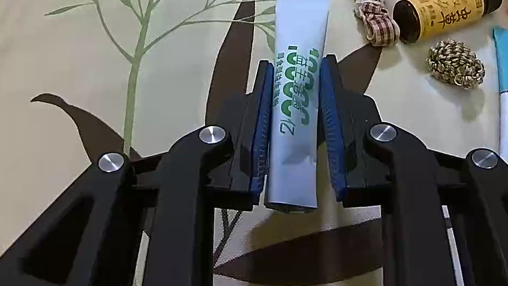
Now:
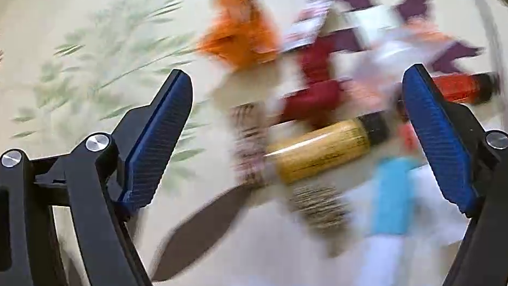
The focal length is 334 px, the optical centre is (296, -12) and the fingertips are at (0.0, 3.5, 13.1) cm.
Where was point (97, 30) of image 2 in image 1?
out of view
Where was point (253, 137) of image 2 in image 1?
out of view
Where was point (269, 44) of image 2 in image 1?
out of view
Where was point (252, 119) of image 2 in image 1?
out of view
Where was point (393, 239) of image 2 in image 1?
out of view
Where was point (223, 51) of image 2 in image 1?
out of view
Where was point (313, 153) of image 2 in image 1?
[449, 7]
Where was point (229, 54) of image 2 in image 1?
out of view
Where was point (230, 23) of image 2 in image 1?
out of view
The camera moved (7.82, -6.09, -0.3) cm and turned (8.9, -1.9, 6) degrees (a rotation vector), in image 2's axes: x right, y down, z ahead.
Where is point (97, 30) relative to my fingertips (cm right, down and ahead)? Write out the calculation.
In image 1: out of view, so can't triangulate
Depth by eye ≈ 28.7 cm
Right of the camera ≈ -19.7 cm
Down from the camera ≈ 4.2 cm
Offset = (right, down, depth) − fingertips = (-19.7, 4.2, 28.7) − (0.0, 3.5, 13.1) = (-19.7, 0.7, 15.6) cm
Between the fingers? no
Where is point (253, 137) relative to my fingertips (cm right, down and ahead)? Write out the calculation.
In image 1: out of view, so can't triangulate
Depth by eye ≈ 18.0 cm
Right of the camera ≈ -2.5 cm
Down from the camera ≈ 8.7 cm
Offset = (right, down, depth) − fingertips = (-2.5, 8.7, 18.0) − (0.0, 3.5, 13.1) = (-2.5, 5.2, 4.9) cm
Between the fingers? no
